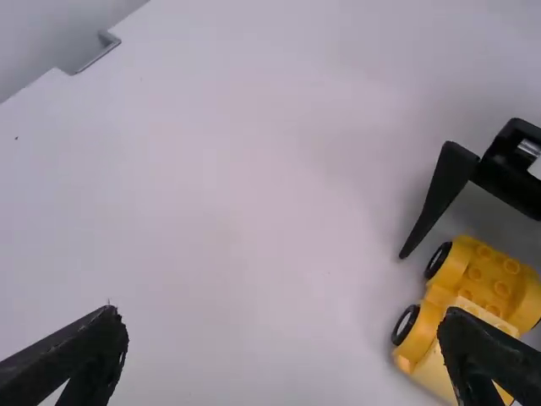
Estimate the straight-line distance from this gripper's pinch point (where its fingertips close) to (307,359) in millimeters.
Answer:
123

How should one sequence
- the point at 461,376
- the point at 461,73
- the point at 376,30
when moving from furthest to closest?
1. the point at 376,30
2. the point at 461,73
3. the point at 461,376

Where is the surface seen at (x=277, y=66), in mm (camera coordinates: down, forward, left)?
(-136, 319, 0)

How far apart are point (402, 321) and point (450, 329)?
4.64 inches

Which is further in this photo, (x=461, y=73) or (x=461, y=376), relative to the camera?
(x=461, y=73)

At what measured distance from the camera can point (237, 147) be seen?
0.28m

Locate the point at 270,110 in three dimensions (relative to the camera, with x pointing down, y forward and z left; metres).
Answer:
(-0.085, 0.294, 0.007)

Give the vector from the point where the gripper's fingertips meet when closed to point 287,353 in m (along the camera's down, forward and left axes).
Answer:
(0.057, 0.108, -0.006)

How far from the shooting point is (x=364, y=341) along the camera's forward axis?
0.20 m

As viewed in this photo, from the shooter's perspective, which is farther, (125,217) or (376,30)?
(376,30)

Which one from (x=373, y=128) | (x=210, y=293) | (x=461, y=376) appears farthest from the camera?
(x=373, y=128)

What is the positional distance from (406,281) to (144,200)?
0.20 m

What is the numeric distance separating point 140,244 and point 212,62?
195 millimetres

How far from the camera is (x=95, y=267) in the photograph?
0.769ft

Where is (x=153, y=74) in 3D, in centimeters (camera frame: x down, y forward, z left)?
(-13.1, 32.4, 12.3)

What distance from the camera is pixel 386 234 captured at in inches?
9.25

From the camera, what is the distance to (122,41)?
13.79 inches

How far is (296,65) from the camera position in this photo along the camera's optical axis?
318 mm

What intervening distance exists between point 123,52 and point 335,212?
281 mm

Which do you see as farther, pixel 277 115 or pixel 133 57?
pixel 133 57

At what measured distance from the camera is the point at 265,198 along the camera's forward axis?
0.25 meters

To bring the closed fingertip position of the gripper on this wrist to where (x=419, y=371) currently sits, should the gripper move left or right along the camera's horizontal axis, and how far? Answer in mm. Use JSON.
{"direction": "right", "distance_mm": 74}

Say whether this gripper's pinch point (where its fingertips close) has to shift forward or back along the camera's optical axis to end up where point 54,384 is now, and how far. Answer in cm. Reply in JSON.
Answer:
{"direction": "back", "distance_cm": 2.7}

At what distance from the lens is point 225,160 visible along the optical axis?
0.27 metres

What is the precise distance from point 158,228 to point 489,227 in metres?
0.24

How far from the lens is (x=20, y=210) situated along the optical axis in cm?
25.9

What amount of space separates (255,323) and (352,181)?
12.7 centimetres
